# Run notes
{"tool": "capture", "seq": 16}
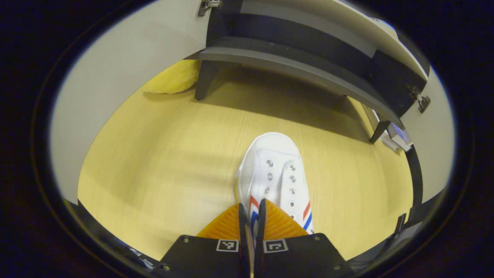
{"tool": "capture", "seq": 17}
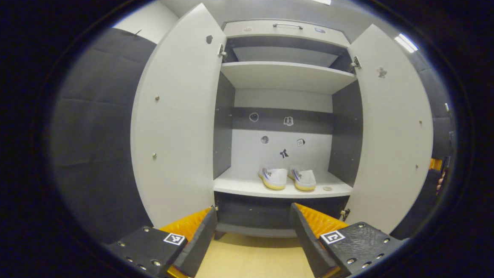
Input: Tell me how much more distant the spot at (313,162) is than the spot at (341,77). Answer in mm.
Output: Roughly 256 millimeters.
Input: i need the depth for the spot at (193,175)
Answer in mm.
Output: Roughly 302 millimeters.
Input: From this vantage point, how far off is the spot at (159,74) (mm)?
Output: Roughly 164 millimeters.
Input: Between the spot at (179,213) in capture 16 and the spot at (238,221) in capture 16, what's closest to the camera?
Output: The spot at (238,221) in capture 16.
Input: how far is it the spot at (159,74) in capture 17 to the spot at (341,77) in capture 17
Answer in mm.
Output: Roughly 545 millimeters.
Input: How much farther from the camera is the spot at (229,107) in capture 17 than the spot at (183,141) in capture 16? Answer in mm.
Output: 390 millimeters.
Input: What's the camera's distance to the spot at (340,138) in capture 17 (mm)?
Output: Roughly 510 millimeters.
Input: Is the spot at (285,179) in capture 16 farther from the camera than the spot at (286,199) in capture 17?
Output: Nope.
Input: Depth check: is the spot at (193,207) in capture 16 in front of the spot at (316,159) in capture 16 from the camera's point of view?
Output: Yep.
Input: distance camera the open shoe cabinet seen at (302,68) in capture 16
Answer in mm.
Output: Roughly 159 millimeters.
